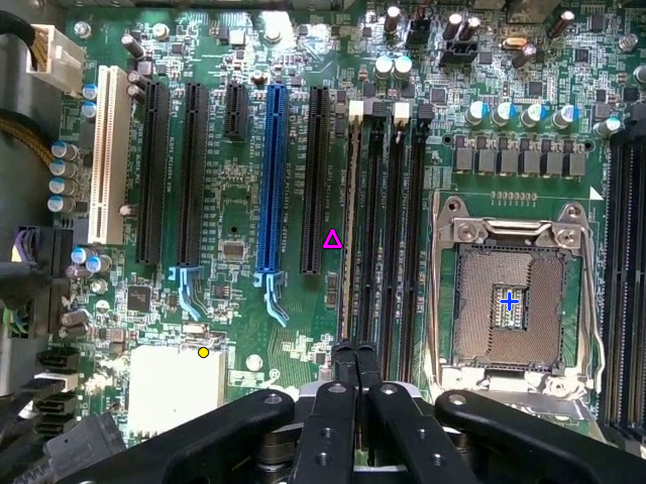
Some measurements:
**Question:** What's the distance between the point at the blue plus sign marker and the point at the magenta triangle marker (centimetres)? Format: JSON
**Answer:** {"answer_cm": 9.0}

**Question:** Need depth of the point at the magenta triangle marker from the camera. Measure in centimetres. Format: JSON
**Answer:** {"answer_cm": 19.6}

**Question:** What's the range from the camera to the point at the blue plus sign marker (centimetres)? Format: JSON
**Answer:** {"answer_cm": 18.9}

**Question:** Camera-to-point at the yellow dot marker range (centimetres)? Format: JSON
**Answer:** {"answer_cm": 19.5}

